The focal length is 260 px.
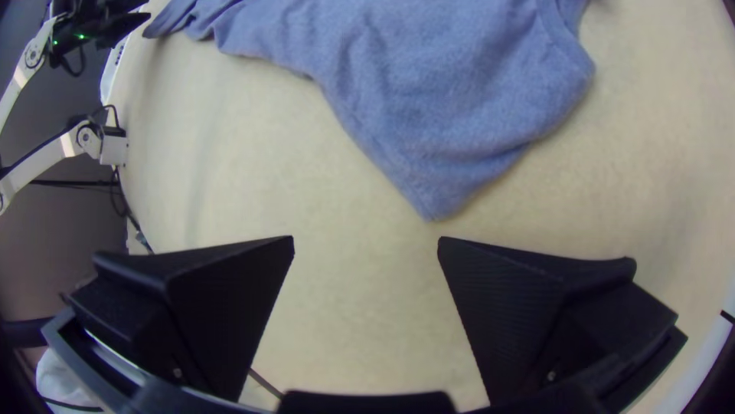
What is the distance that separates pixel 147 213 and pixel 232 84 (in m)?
0.265

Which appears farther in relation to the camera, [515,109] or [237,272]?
[515,109]

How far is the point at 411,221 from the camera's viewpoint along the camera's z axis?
0.514ft

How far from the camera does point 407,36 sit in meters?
0.147

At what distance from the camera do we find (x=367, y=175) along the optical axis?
0.167m

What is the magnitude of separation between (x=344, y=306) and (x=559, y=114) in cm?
19.1

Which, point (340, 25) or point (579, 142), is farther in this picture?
point (340, 25)

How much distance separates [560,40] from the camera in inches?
4.74

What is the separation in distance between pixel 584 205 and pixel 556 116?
2.24 inches

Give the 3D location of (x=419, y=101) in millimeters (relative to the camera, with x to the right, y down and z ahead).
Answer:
(29, -42, 142)

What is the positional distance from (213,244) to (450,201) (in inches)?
8.79

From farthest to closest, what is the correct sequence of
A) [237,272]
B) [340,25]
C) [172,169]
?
[172,169] → [340,25] → [237,272]

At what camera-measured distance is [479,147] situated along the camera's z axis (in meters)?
0.133

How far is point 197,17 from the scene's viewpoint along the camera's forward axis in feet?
0.788

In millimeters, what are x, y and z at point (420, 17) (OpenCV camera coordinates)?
(34, -103, 147)

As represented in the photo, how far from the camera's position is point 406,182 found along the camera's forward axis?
14.6cm

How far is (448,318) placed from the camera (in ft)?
0.481
